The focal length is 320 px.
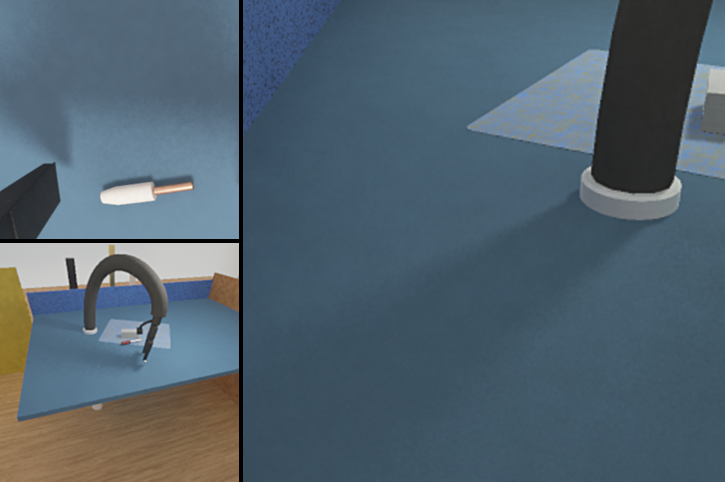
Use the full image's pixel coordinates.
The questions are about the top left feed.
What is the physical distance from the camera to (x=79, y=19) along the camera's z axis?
0.15 metres

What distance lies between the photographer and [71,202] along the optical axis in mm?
158

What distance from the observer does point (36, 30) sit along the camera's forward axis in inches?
6.28

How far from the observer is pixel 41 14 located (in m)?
0.16

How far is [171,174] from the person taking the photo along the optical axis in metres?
0.14

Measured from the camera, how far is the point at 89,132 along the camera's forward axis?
6.01 inches

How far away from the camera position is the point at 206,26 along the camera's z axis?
0.13m

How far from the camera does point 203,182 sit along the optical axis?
5.41 inches

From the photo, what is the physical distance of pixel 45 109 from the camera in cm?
15.9
